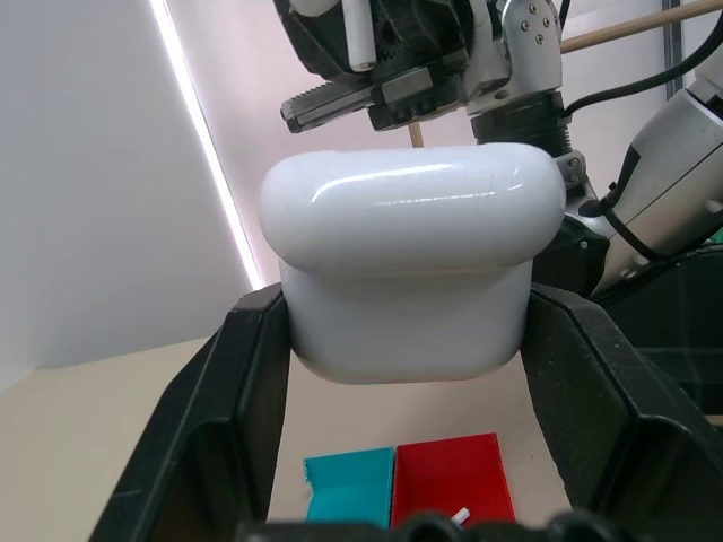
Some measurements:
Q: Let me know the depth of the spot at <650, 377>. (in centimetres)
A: 6.3 centimetres
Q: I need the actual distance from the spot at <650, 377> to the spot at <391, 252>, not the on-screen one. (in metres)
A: 0.042 metres
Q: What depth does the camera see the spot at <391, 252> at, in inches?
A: 2.9 inches
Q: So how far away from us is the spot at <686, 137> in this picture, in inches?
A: 9.3 inches
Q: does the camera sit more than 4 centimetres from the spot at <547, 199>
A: yes
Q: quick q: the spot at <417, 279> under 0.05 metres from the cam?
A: no
